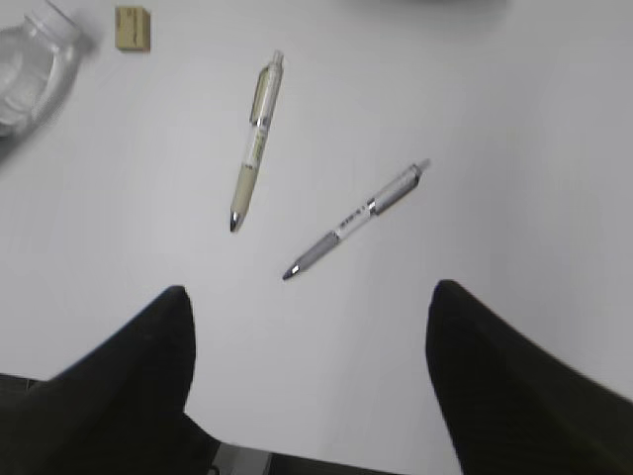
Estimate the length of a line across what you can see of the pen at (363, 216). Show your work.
Actual size ≈ 14.3 cm
Opposite edges: (285, 280), (429, 163)
Apparent size = √((429 - 285)² + (280 - 163)²) = 186 px
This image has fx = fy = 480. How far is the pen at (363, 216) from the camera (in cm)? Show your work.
Depth = focal length × actual size / apparent size = 480 × 14.3 / 186 = 36.9 cm
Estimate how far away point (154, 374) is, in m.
0.093
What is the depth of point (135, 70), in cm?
36.9
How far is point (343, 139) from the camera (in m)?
0.373
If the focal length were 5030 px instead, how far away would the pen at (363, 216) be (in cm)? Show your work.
Depth = focal length × actual size / apparent size = 5030 × 14.3 / 186 = 386.7 cm
